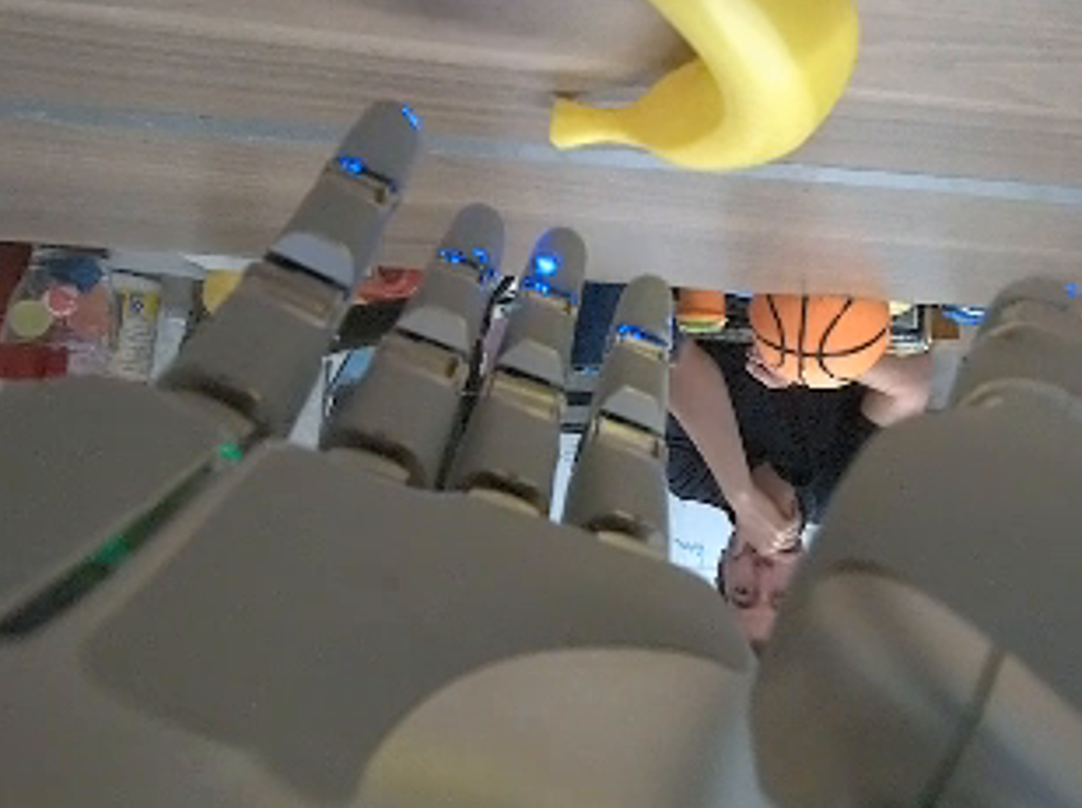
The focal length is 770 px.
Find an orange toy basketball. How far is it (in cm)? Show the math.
Location: (821, 334)
Opposite edges: (754, 341), (887, 341)
Apparent span = 887 - 754 = 133 px
Real span ≈ 10.5 cm
Depth = focal length * real span / apparent span = 770 * 10.5 / 133 = 60.8 cm
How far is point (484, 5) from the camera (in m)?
0.218
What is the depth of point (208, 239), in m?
0.529
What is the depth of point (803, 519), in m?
1.320
